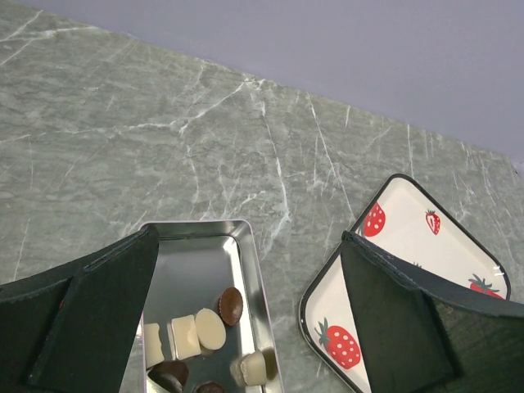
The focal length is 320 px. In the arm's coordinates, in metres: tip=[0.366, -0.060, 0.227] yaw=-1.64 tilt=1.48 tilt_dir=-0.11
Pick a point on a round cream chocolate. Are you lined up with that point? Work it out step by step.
Round cream chocolate: at (210, 325)
Where the gripper would land if lowered straight down: (175, 321)
Gap right in the picture ≈ 0.033 m
Gap up in the picture ≈ 0.000 m
Picture right, in the arm's axes = (cos(yaw), sin(yaw)) = (cos(-1.64), sin(-1.64)) = (-0.069, -0.998)
Picture up, in the arm's axes = (-sin(yaw), cos(yaw)) = (0.998, -0.069)
Move = gap right × picture right + gap up × picture up = 0.033 × (-0.069, -0.998) + 0.000 × (0.998, -0.069) = (-0.002, -0.033) m
Goal = tip + move = (0.366, -0.060) + (-0.002, -0.033) = (0.364, -0.093) m
Distance to move = √((-0.002)² + (-0.033)²) = 0.033 m
Lined up (within 0.02 m)? 0.033 ≥ 0.02, so no
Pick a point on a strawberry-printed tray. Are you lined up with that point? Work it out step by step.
Strawberry-printed tray: at (404, 221)
Where the gripper would land if lowered straight down: (175, 321)
Gap right in the picture ≈ 0.338 m
Gap up in the picture ≈ 0.189 m
Picture right, in the arm's axes = (cos(yaw), sin(yaw)) = (cos(-1.64), sin(-1.64)) = (-0.069, -0.998)
Picture up, in the arm's axes = (-sin(yaw), cos(yaw)) = (0.998, -0.069)
Move = gap right × picture right + gap up × picture up = 0.338 × (-0.069, -0.998) + 0.189 × (0.998, -0.069) = (0.165, -0.350) m
Goal = tip + move = (0.366, -0.060) + (0.165, -0.350) = (0.531, -0.410) m
Distance to move = √(0.165² + (-0.350)²) = 0.387 m
Lined up (within 0.02 m)? 0.387 ≥ 0.02, so no
